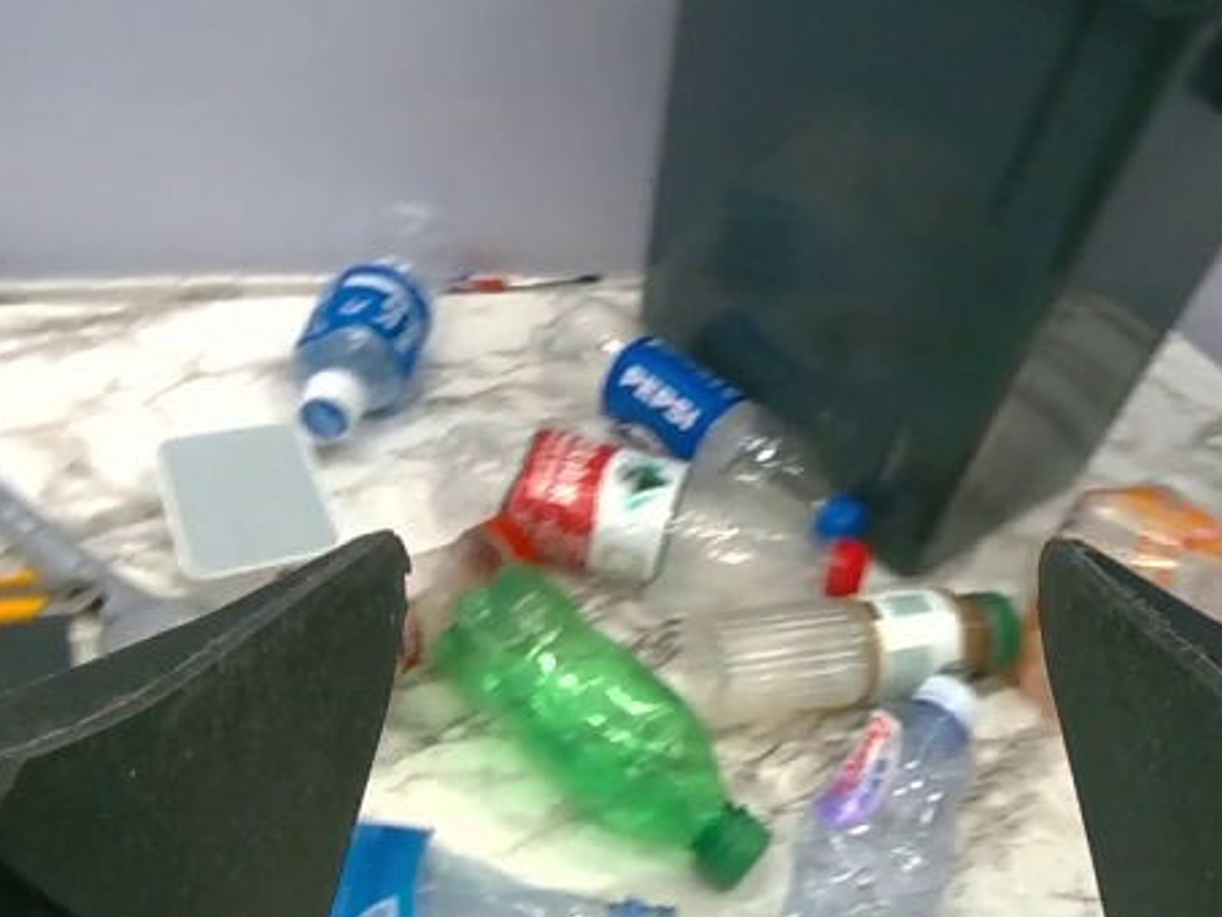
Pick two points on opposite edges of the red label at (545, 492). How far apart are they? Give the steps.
True span ≈ 4.3 cm
Edges: (513, 484), (596, 507)
Span in pixels = √((596 − 513)² + (507 − 484)²) = 86 px
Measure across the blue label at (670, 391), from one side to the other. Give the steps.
True span ≈ 5.4 cm
Edges: (642, 436), (692, 359)
Span in pixels = √((692 − 642)² + (436 − 359)²) = 92 px
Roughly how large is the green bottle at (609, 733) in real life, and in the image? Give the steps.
True span ≈ 15.8 cm
Edges: (467, 594), (749, 870)
Span in pixels = √((749 − 467)² + (870 − 594)²) = 395 px
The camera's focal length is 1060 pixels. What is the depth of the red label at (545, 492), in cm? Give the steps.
Distance = focal length × true span ÷ span in pixels = 1060 × 4.3 ÷ 86 = 53.0 cm
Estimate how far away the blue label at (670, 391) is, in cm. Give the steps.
Distance = focal length × true span ÷ span in pixels = 1060 × 5.4 ÷ 92 = 62.2 cm
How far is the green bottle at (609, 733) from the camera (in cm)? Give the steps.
Distance = focal length × true span ÷ span in pixels = 1060 × 15.8 ÷ 395 = 42.4 cm
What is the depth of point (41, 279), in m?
0.642
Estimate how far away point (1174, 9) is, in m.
0.382
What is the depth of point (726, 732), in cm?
49.5
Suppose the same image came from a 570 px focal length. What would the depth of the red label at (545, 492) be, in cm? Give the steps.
Distance = focal length × true span ÷ span in pixels = 570 × 4.3 ÷ 86 = 28.5 cm
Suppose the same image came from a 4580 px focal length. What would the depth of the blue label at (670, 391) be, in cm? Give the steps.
Distance = focal length × true span ÷ span in pixels = 4580 × 5.4 ÷ 92 = 268.8 cm
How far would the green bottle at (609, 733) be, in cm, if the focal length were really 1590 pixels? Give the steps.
Distance = focal length × true span ÷ span in pixels = 1590 × 15.8 ÷ 395 = 63.6 cm
